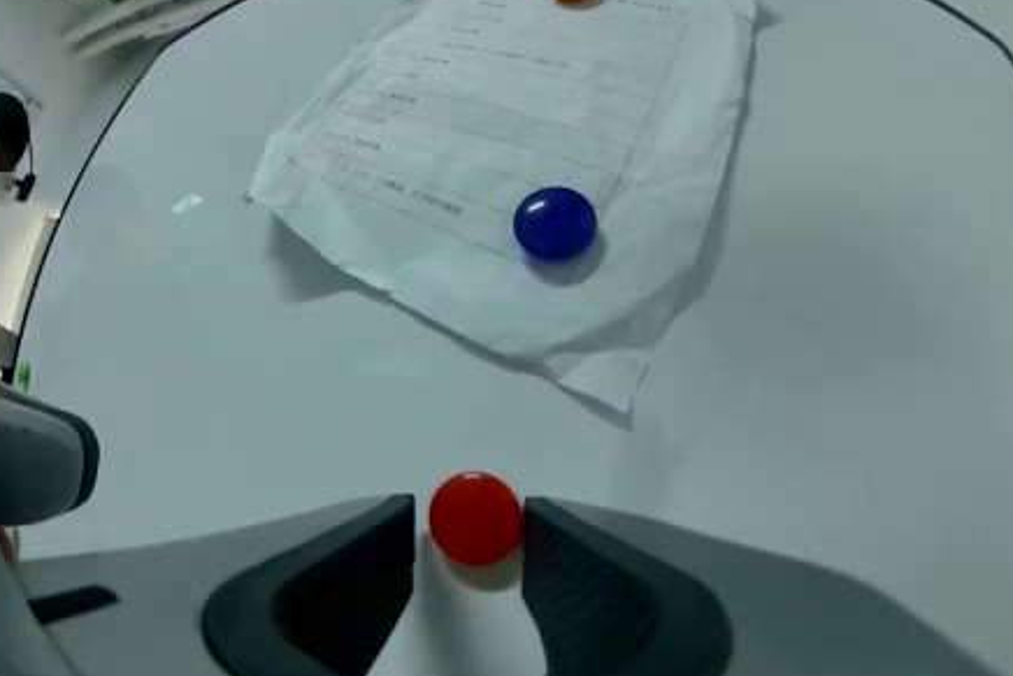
Operator: How far off is the small round red magnet at (477, 519) from whoever took this picture, in centimeters? Roughly is fine. Don't use digits.
Robot: Eleven centimetres
Operator: open gripper how much for the round blue magnet at (556, 221), in centimeters? Roughly is fine. Don't use digits.
Robot: Three centimetres
Operator: Which of the round blue magnet at (556, 221) or the crumpled printed paper sheet at (486, 94) is the shorter distance from the camera?
Robot: The round blue magnet
